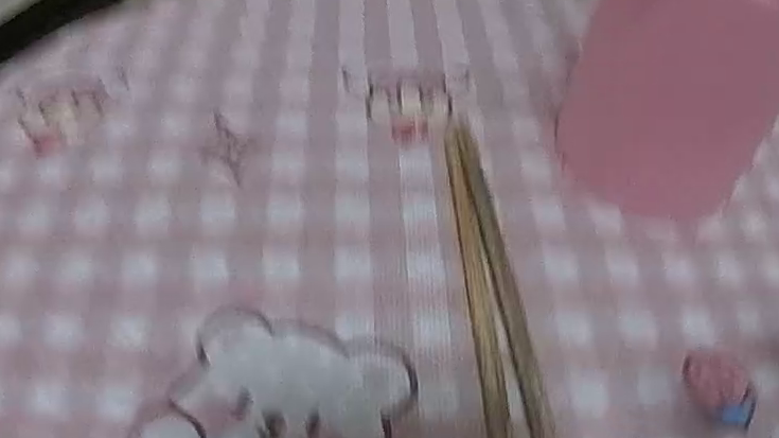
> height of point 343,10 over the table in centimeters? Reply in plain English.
It's 0.0 centimetres up.
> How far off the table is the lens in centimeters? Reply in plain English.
The camera is at 17.4 centimetres.
